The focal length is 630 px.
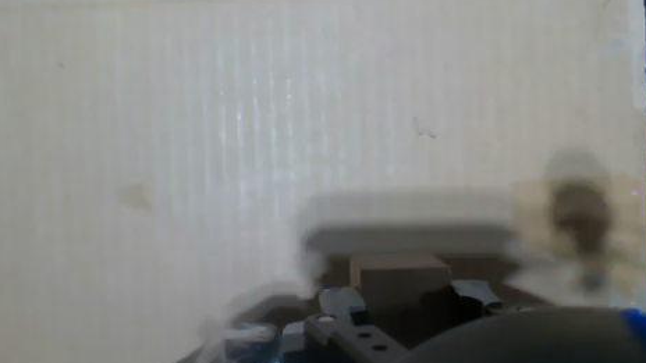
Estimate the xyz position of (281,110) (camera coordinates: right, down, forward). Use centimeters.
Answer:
(-1.9, -3.3, 29.0)

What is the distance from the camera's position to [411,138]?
29.5 cm

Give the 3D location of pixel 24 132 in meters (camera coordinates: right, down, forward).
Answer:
(-0.136, -0.022, 0.282)

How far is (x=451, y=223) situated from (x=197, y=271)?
121mm

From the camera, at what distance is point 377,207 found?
0.296 meters

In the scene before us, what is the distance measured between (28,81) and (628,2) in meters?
0.279

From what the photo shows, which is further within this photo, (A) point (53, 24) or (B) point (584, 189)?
(B) point (584, 189)

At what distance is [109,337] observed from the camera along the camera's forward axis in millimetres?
289

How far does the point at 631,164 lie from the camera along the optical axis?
0.303m

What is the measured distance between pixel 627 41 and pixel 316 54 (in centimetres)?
14.5

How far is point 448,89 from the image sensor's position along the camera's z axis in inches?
11.63

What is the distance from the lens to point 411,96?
29.4cm

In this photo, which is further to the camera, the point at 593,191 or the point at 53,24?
the point at 593,191

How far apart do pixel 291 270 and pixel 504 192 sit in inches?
4.17

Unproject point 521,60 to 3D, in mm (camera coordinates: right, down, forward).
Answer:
(92, -56, 297)

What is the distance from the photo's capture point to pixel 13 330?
285 mm

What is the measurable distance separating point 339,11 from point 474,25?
2.49 inches

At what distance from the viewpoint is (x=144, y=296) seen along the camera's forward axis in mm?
289

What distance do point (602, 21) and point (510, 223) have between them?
10.3 cm

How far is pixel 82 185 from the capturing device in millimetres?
285
